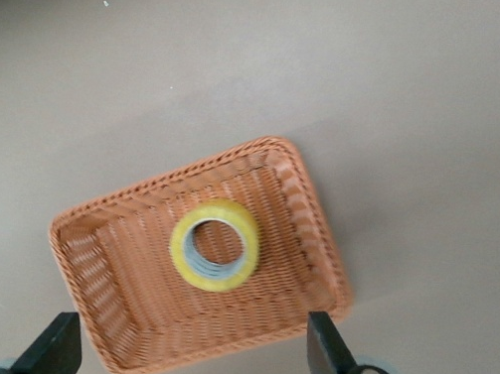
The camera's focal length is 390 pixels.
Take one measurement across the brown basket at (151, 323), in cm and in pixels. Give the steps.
Physical size ≈ 24.3 cm
Edge pixels: (166, 173), (233, 352)
Apparent size = √((233 - 166)² + (352 - 173)²) = 191 px
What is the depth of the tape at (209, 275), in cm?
49.6
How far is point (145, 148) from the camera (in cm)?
53.7
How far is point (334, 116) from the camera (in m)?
0.494
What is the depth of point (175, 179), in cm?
47.2
